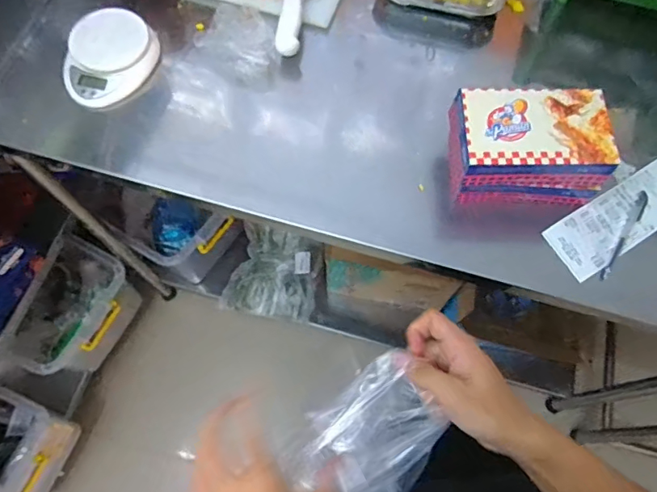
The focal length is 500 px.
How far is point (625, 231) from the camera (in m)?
0.661
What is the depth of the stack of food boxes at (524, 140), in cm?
63.9
